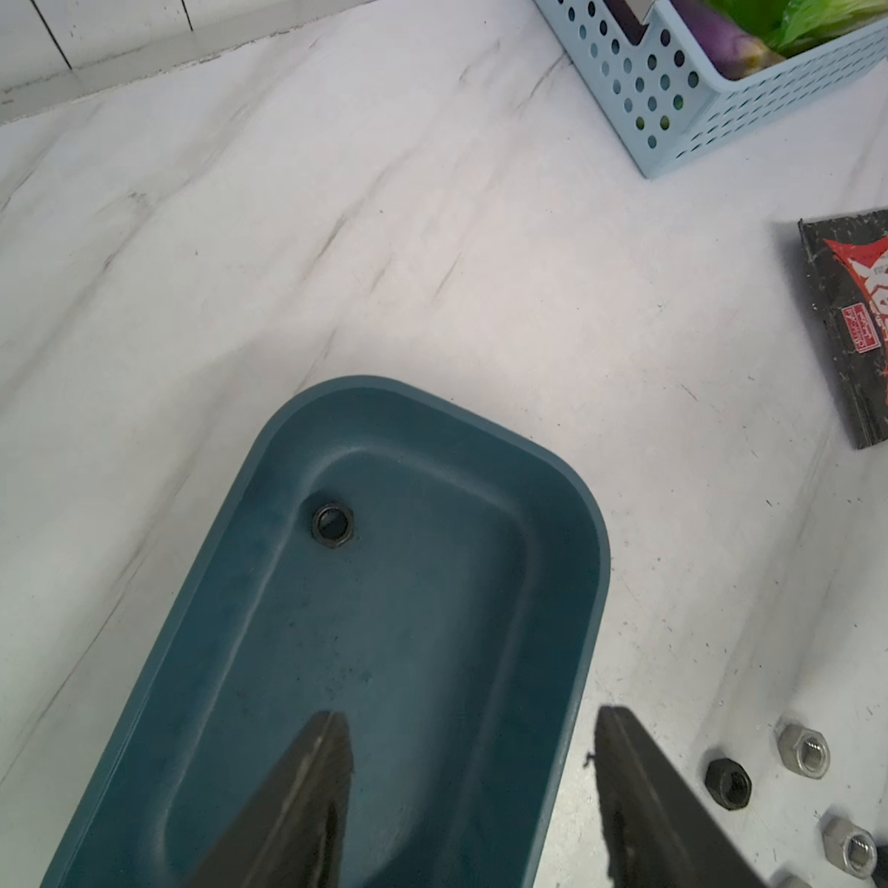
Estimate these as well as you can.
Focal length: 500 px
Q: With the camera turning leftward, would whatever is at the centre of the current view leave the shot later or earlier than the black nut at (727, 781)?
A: later
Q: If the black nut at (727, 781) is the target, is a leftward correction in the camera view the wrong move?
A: yes
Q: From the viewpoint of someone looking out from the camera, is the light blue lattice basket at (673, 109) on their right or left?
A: right
